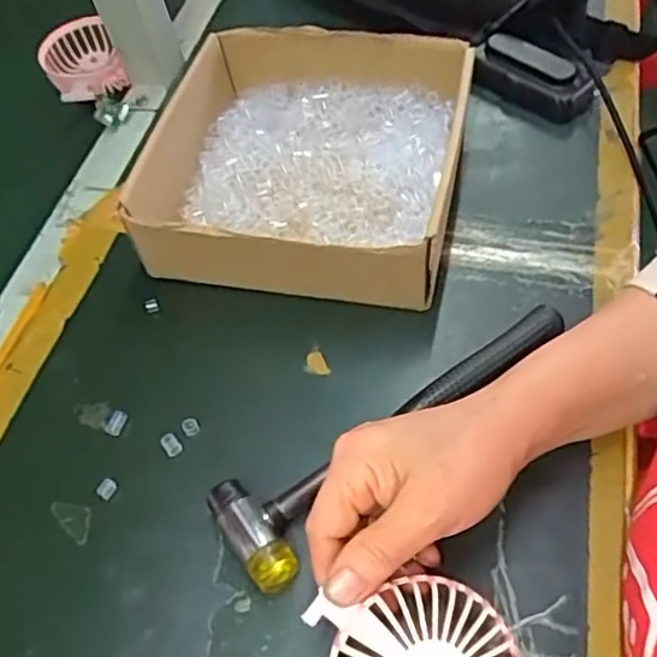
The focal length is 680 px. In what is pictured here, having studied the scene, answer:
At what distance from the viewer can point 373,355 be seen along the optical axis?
0.436 meters

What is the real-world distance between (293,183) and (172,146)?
0.292ft

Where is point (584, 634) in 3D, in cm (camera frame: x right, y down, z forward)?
(12.7, 15.2, 32.7)

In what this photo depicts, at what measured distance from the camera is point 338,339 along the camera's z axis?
1.449 ft

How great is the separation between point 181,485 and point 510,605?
0.195 meters

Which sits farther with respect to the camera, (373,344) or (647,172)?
(647,172)

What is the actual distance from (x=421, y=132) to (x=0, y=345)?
1.097 feet

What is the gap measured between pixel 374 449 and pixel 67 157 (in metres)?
0.448

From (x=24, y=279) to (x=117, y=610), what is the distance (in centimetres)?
25.8

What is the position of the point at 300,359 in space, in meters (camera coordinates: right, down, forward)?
(-0.018, 0.020, 0.436)

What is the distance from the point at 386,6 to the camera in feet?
2.031

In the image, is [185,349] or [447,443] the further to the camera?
[185,349]

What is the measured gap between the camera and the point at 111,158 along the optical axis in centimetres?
56.4

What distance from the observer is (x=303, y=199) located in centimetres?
50.3

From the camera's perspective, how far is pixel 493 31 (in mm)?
559

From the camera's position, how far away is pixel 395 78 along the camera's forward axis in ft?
1.750

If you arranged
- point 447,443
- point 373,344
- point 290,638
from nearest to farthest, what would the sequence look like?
point 447,443 → point 290,638 → point 373,344

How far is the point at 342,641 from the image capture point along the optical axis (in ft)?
0.993

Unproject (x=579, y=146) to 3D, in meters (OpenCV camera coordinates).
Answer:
(0.194, -0.141, 0.519)

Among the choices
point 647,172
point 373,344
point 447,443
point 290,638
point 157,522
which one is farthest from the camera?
point 647,172

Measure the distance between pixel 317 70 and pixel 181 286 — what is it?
0.209m

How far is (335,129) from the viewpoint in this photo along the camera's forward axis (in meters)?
0.534
